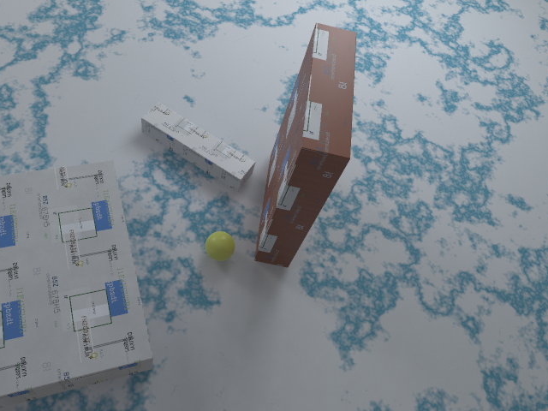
What's the distance between the box at (198, 146) and the ball at (220, 246) in centimetres? Tell me briefly.
Answer: About 17.8 centimeters, straight-line.
Tell me if pixel (139, 235) is farther away than pixel (131, 363). (yes/no)
Answer: yes
Along the viewing direction, how far away is the box at (198, 146) in centimetres? Answer in a sentence.
Answer: I'd estimate 79.6 centimeters.
What's the camera depth reading for pixel (84, 50) in centimetres? Tell me briefly.
Answer: About 89.6 centimeters.
If I'm looking through this camera, how far away is the ball at (220, 246) in centimetres? Answer in a sentence.
Answer: That's 71.0 centimeters.
Relative to the camera, is pixel (314, 135) nearer than pixel (456, 187)? (yes/no)
Answer: yes
